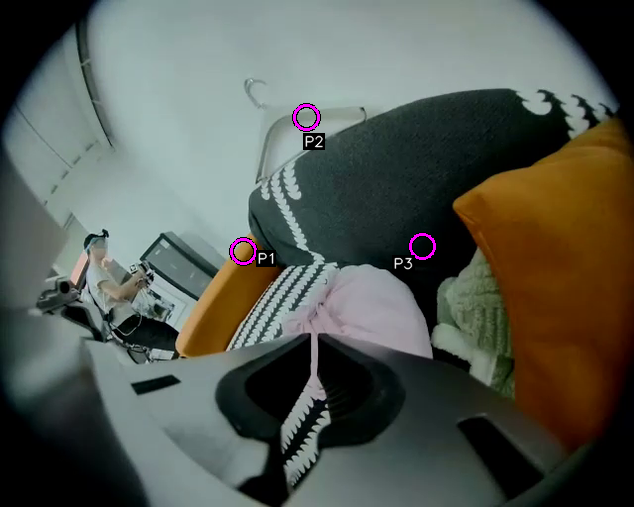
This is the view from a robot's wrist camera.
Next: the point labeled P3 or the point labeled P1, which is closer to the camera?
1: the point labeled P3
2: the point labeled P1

1: the point labeled P3

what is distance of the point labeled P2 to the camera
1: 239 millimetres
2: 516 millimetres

1: 239 millimetres

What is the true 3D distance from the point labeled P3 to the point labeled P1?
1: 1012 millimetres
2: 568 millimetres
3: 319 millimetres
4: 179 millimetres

2: 568 millimetres

